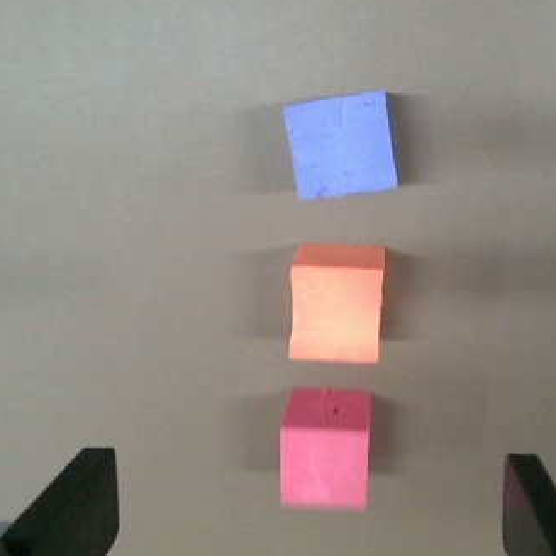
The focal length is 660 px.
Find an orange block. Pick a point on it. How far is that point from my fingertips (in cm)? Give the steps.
Where the fingertips would meet: pixel (311, 491), depth ≈ 16.4 cm
Orange block: pixel (338, 302), depth ≈ 42.0 cm
Forward = object depth - fingertip depth = 42.0 - 16.4 = 25.6 cm
Right of the fingertips ≈ 0.1 cm
Down from the fingertips ≈ -2.4 cm
Distance = √(forward² + right² + down²) = √(25.6² + 0.1² + (-2.4)²) = 25.7 cm
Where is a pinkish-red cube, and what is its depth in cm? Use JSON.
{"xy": [324, 450], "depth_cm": 44.6}
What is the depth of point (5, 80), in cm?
45.0
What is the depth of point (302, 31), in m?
0.436
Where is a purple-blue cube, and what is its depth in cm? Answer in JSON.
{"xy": [341, 144], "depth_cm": 39.5}
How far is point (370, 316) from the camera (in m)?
0.421
